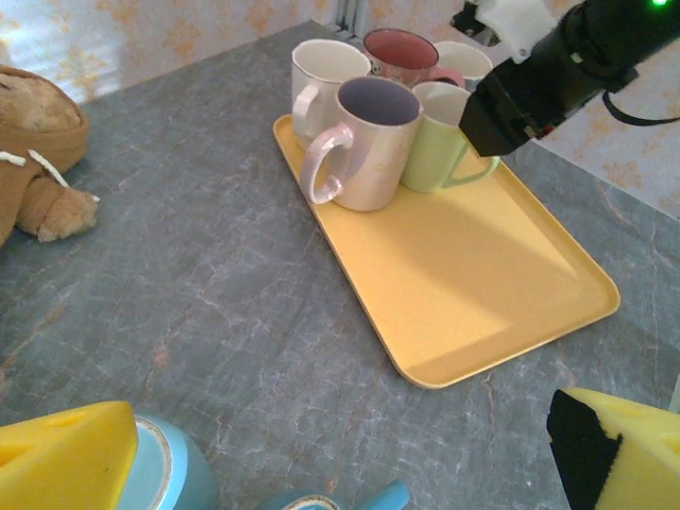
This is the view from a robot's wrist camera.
Quick check: how far is the point at (x=270, y=444) from the point at (x=140, y=270), in meters? No need to be exact. Digits only. 0.20
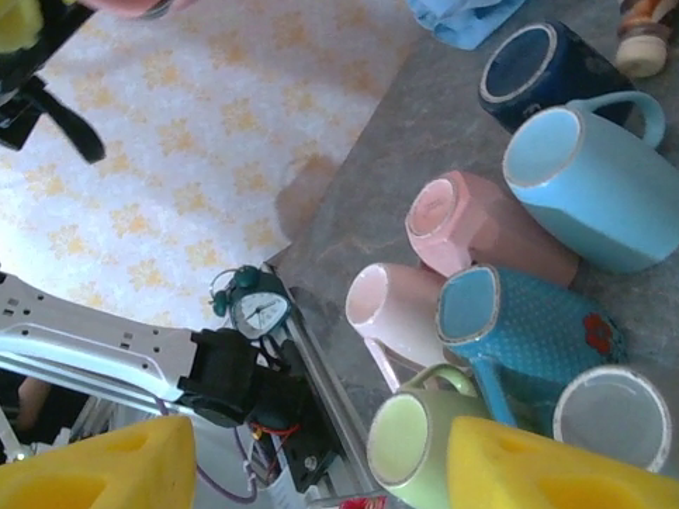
Quick check: how far is the point at (x=530, y=459) from the point at (x=90, y=242), in meters? No need to be exact. Digits only. 0.82
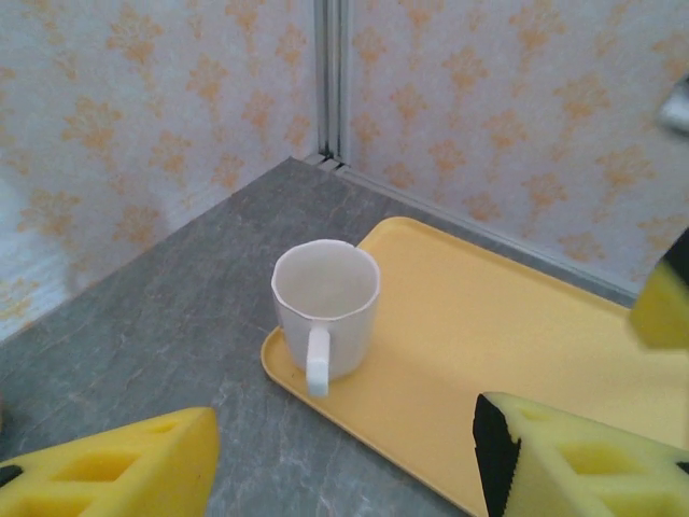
Quick check: how far is the point at (x=429, y=382) from the point at (x=377, y=149), in meters? No need to be exact. Digits only. 0.41
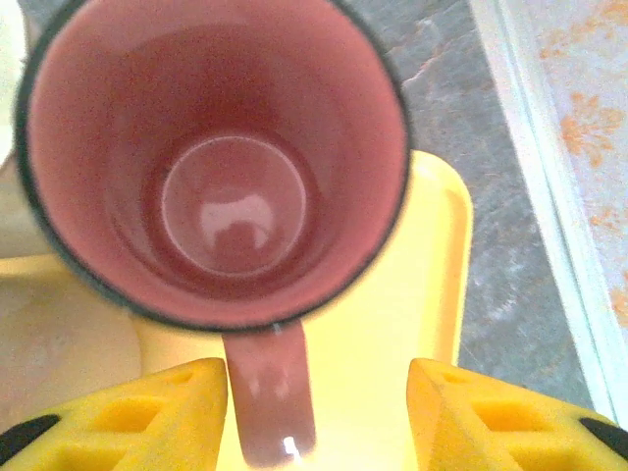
Quick check: how far is the point at (x=530, y=91) from the point at (x=35, y=87), in meters? No need to be exact. Digits only. 0.30
